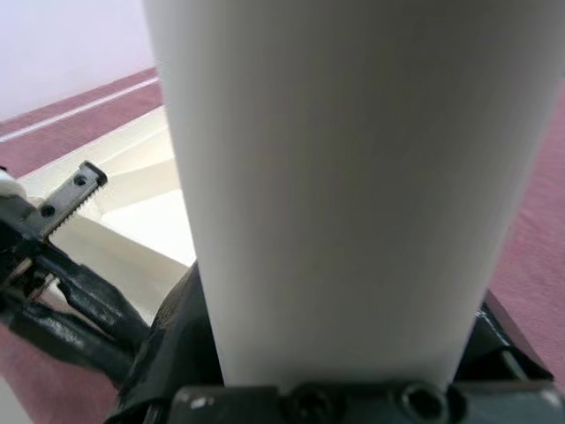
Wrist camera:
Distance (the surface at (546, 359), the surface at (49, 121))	64cm
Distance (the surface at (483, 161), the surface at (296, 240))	3cm
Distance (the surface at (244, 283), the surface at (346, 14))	4cm
